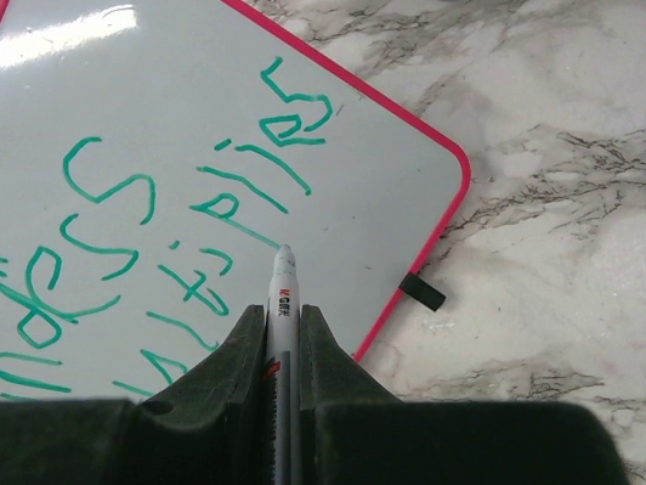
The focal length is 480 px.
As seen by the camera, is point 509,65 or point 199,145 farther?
point 509,65

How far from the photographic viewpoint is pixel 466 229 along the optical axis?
0.332 meters

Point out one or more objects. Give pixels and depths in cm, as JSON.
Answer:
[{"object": "white marker", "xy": [282, 288], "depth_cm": 14.6}]

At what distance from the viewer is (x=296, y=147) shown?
0.278 m

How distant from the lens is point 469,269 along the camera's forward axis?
32.8cm

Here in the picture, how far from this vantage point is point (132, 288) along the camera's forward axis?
286 millimetres

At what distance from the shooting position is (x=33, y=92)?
0.238 metres

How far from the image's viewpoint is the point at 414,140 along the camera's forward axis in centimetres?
29.1

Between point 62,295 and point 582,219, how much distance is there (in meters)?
0.321

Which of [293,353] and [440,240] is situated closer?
[293,353]

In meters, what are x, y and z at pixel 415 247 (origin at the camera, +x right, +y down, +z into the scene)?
(0.059, 0.003, 0.307)

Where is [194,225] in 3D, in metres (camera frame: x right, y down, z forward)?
(-0.076, -0.010, 0.280)

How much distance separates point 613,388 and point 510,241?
10.5 centimetres

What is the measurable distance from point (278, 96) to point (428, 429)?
251mm

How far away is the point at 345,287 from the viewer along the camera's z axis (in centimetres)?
30.4

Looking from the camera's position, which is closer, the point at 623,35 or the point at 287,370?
the point at 287,370

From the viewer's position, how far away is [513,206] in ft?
1.049

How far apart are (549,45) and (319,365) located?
31.6 centimetres
